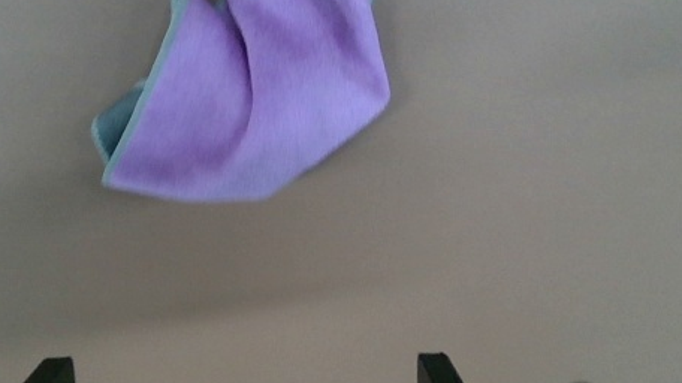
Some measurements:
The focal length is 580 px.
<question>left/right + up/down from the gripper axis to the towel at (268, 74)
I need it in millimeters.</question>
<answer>2 millimeters to the right, then 83 millimeters up</answer>
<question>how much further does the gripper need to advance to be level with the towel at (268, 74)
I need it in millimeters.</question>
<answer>around 189 millimeters</answer>
